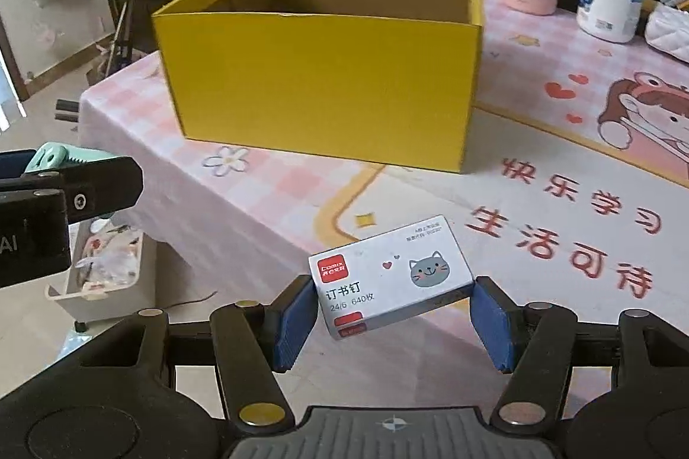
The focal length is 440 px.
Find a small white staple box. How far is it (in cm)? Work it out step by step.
Position in the image: (396, 275)
Endpoints: (379, 235), (405, 319)
Size in pixels = √((405 - 379)² + (319 - 235)²) = 88 px
Physical size ≈ 3.0 cm
Distance from the camera = focal length × physical size / size in pixels = 440 × 3.0 / 88 = 15.0 cm
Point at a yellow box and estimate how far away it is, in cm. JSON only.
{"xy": [323, 82], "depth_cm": 29.9}
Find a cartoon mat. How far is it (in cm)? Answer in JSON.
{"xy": [644, 214], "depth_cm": 30.6}
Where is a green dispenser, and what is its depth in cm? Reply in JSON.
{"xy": [52, 154], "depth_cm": 14.6}
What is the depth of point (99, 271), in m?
1.029
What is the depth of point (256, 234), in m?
0.306
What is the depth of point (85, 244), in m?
1.113
